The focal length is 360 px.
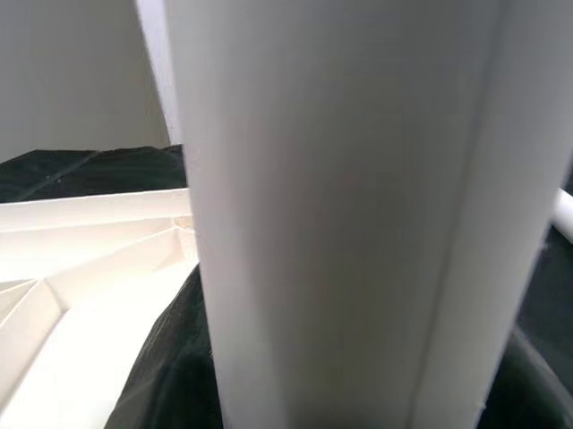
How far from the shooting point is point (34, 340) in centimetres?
22.9

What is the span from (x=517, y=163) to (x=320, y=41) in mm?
29

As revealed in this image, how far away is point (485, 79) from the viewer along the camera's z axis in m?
0.040

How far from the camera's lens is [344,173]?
0.044 meters

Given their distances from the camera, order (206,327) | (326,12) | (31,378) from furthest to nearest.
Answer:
(31,378), (206,327), (326,12)

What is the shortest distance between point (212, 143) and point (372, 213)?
2.3 centimetres

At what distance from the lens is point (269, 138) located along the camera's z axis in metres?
0.044

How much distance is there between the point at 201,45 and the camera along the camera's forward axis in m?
0.045

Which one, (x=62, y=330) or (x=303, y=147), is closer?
(x=303, y=147)

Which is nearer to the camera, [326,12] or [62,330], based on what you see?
[326,12]

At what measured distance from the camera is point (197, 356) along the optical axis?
6.0cm

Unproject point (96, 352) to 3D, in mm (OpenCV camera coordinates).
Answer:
(-115, 88, 219)

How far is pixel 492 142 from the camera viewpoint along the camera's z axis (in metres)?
0.043

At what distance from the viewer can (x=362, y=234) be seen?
4.7 cm

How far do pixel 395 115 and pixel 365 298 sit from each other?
2.5cm

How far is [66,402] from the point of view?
0.628ft

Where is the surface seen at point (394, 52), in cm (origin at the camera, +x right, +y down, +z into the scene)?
(1.2, -1.7, 3.9)

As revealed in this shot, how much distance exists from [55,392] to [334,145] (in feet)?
0.758

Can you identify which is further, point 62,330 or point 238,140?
point 62,330

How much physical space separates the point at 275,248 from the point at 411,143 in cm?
2.2

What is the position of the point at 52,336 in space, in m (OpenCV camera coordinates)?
(-0.150, 0.083, 0.233)

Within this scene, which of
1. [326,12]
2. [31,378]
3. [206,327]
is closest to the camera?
[326,12]

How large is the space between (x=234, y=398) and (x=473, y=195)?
5.0 cm
